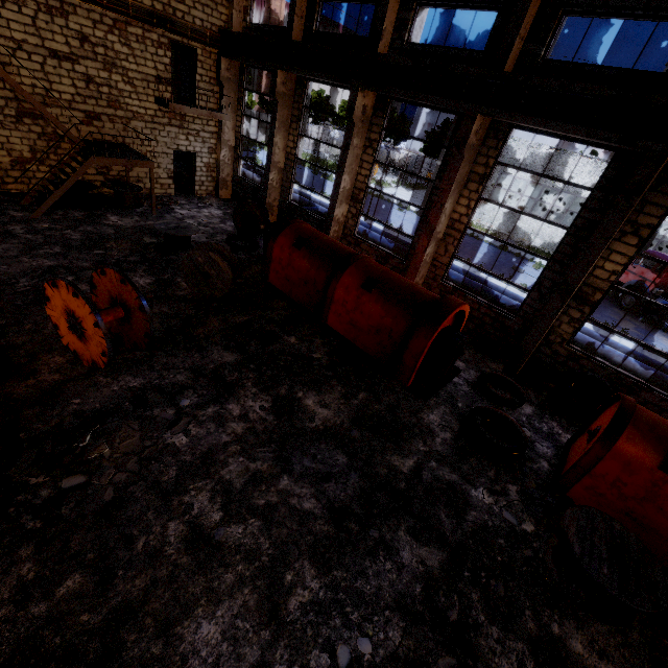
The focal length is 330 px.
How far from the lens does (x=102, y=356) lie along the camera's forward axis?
6438 millimetres

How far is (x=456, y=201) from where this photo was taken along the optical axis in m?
11.4

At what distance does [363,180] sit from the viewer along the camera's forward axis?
13.6 meters

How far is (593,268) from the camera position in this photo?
30.8 ft

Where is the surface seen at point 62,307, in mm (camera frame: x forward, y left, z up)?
(6547, 5330, 522)

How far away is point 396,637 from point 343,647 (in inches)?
29.2

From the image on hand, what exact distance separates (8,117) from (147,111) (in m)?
5.03

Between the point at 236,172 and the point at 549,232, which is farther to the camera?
the point at 549,232

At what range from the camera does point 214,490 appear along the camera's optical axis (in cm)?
554

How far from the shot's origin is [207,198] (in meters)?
18.2

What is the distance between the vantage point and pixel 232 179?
63.6 ft

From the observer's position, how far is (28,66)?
39.5ft

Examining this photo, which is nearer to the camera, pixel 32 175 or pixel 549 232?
pixel 32 175

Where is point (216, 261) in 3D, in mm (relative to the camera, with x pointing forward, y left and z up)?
(9875, 3472, 2145)

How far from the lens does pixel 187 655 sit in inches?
153

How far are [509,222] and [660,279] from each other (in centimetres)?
1411

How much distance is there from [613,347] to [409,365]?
32.5ft

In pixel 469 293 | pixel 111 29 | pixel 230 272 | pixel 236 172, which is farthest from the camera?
pixel 236 172

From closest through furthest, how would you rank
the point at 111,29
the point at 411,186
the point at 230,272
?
the point at 230,272
the point at 111,29
the point at 411,186

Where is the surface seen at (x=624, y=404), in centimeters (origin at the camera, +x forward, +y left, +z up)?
(661, -576, -139)

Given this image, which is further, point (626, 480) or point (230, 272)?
point (230, 272)

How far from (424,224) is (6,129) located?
1597 centimetres

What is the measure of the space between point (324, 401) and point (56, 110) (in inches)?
621
